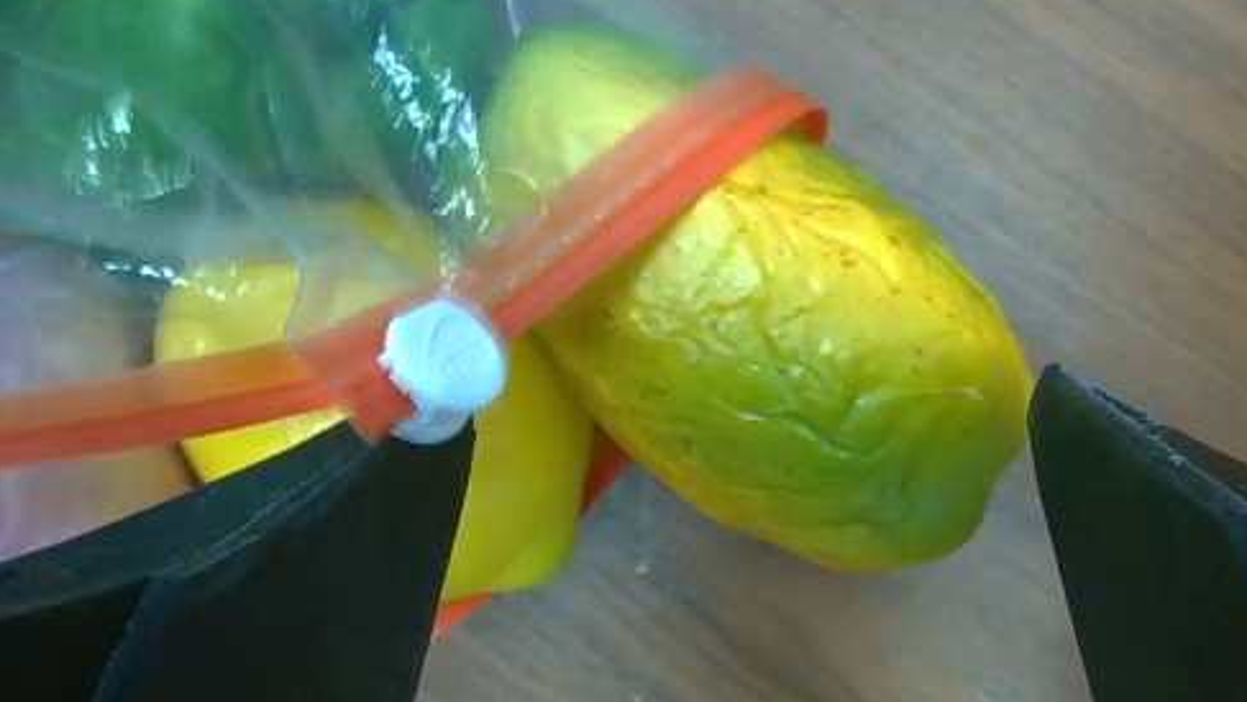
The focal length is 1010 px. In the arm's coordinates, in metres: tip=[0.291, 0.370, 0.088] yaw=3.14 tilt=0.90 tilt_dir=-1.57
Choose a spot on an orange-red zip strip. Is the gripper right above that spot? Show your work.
Orange-red zip strip: at (636, 193)
Where the gripper would land: (748, 392)
Offset right in the picture ≈ -0.016 m
Offset up in the picture ≈ 0.030 m
Picture right, in the arm's axes = (cos(yaw), sin(yaw)) = (cos(3.14), sin(3.14)) = (-1.000, 0.002)
Picture up, in the arm's axes = (-sin(yaw), cos(yaw)) = (-0.002, -1.000)
Move = offset right * picture right + offset up * picture up = -0.016 * (-1.000, 0.002) + 0.030 * (-0.002, -1.000) = (0.016, -0.030) m
Target = tip + move = (0.291, 0.370) + (0.016, -0.030) = (0.307, 0.340) m
Distance to move = sqrt(0.016^2 + (-0.030)^2) = 0.034 m
Lined up (within 0.02 m)? 0.034 >= 0.02, so no
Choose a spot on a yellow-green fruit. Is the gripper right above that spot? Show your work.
Yellow-green fruit: at (789, 370)
Where the gripper would land: (748, 392)
Offset right in the picture ≈ 0.006 m
Offset up in the picture ≈ 0.004 m
Picture right, in the arm's axes = (cos(yaw), sin(yaw)) = (cos(3.14), sin(3.14)) = (-1.000, 0.002)
Picture up, in the arm's axes = (-sin(yaw), cos(yaw)) = (-0.002, -1.000)
Move = offset right * picture right + offset up * picture up = 0.006 * (-1.000, 0.002) + 0.004 * (-0.002, -1.000) = (-0.006, -0.004) m
Target = tip + move = (0.291, 0.370) + (-0.006, -0.004) = (0.285, 0.366) m
Distance to move = sqrt((-0.006)^2 + (-0.004)^2) = 0.007 m
Lined up (within 0.02 m)? 0.007 < 0.02, so yes
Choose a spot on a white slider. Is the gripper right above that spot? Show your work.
White slider: at (444, 367)
Where the gripper would land: (748, 392)
Offset right in the picture ≈ -0.037 m
Offset up in the picture ≈ 0.006 m
Picture right, in the arm's axes = (cos(yaw), sin(yaw)) = (cos(3.14), sin(3.14)) = (-1.000, 0.002)
Picture up, in the arm's axes = (-sin(yaw), cos(yaw)) = (-0.002, -1.000)
Move = offset right * picture right + offset up * picture up = -0.037 * (-1.000, 0.002) + 0.006 * (-0.002, -1.000) = (0.037, -0.006) m
Target = tip + move = (0.291, 0.370) + (0.037, -0.006) = (0.328, 0.364) m
Distance to move = sqrt(0.037^2 + (-0.006)^2) = 0.037 m
Lined up (within 0.02 m)? 0.037 >= 0.02, so no
